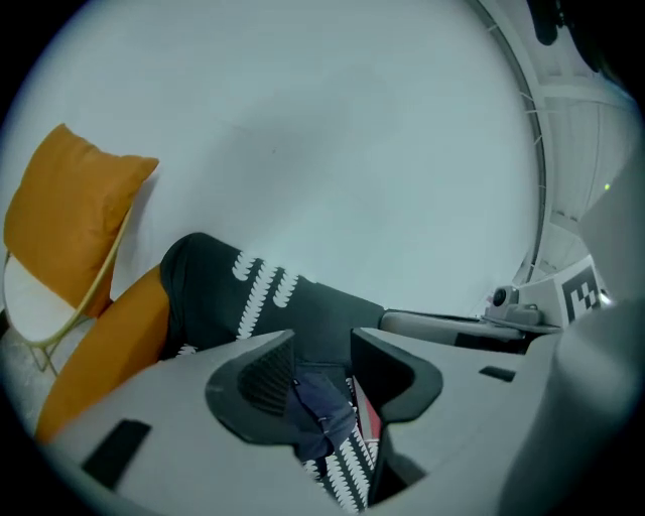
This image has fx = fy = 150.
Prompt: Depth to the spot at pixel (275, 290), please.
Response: approx. 419 millimetres

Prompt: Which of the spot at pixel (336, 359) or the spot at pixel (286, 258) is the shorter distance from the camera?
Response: the spot at pixel (286, 258)

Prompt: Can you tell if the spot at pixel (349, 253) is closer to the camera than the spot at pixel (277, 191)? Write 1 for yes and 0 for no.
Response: 0

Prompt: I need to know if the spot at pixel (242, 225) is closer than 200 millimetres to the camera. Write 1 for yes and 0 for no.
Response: 0

